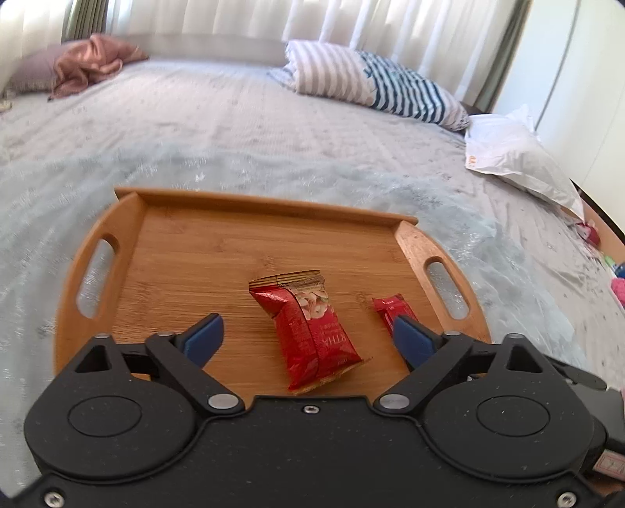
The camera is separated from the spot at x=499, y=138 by 88.0 centimeters.
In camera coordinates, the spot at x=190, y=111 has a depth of 55.5 centimeters.
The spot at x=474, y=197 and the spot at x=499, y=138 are 51.2 centimeters apart.
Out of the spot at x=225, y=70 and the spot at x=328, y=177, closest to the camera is the spot at x=328, y=177.
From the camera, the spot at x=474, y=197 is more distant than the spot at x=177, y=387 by 54.3 centimeters.
